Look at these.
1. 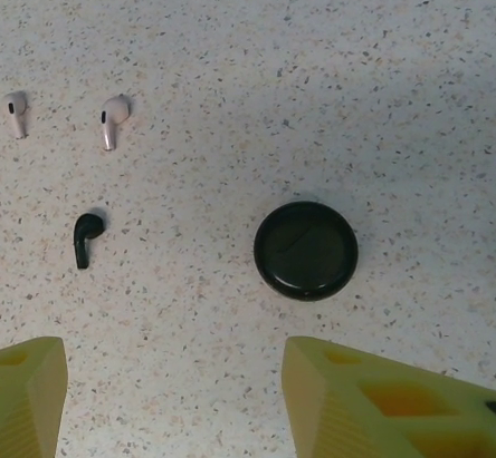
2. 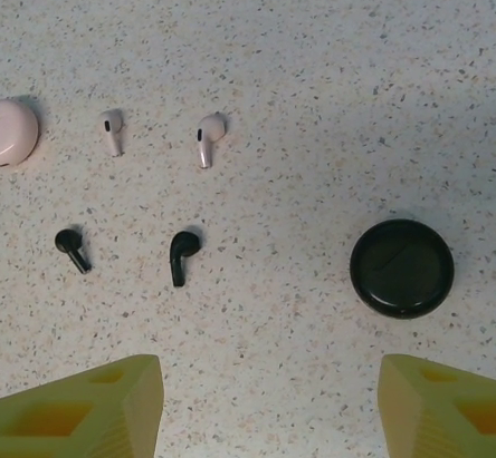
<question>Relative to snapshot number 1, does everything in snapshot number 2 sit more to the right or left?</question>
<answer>right</answer>
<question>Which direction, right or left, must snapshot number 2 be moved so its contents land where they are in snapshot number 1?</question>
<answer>left</answer>
